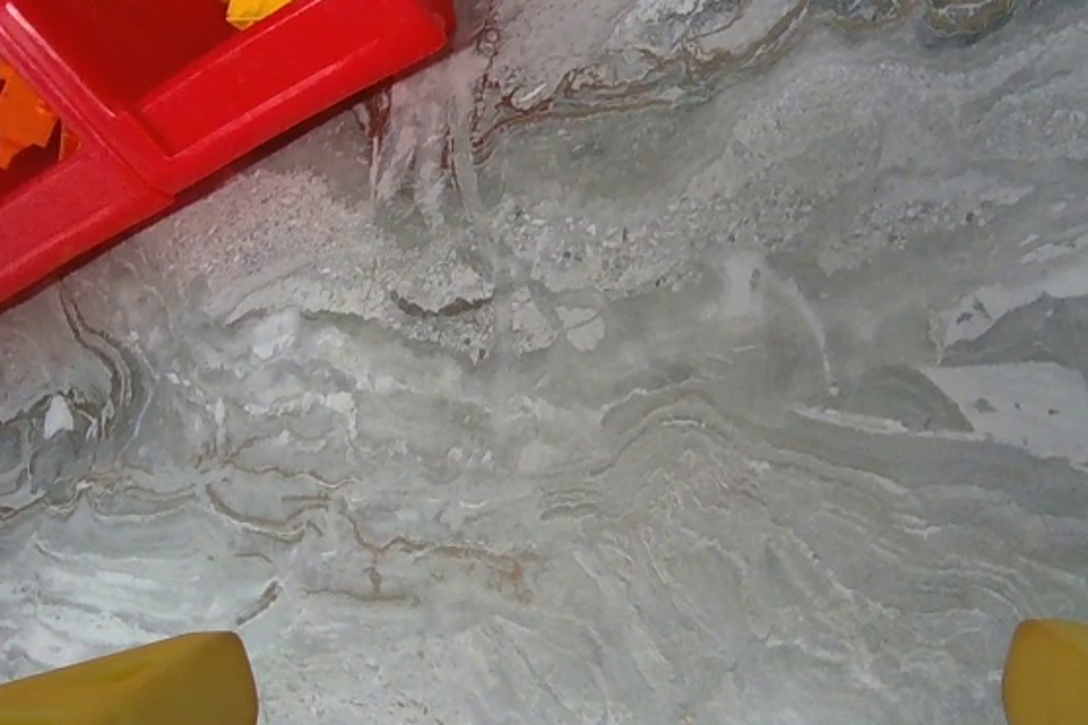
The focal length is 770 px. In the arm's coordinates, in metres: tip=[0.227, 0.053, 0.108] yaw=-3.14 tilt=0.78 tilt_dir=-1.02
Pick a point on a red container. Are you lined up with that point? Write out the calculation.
Red container: pixel (167, 93)
Where the gripper would land if lowered straight down: (816, 598)
Offset right in the image ≈ -0.178 m
Offset up in the image ≈ 0.152 m
Image right, in the arm's axes = (cos(yaw), sin(yaw)) = (cos(-3.14), sin(-3.14)) = (-1.000, -0.002)
Image up, in the arm's axes = (-sin(yaw), cos(yaw)) = (0.002, -1.000)
Move = offset right × image right + offset up × image up = -0.178 × (-1.000, -0.002) + 0.152 × (0.002, -1.000) = (0.178, -0.152) m
Target = tip + move = (0.227, 0.053) + (0.178, -0.152) = (0.405, -0.099) m
Distance to move = √(0.178² + (-0.152)²) = 0.234 m
Lined up (within 0.02 m)? 0.234 ≥ 0.02, so no
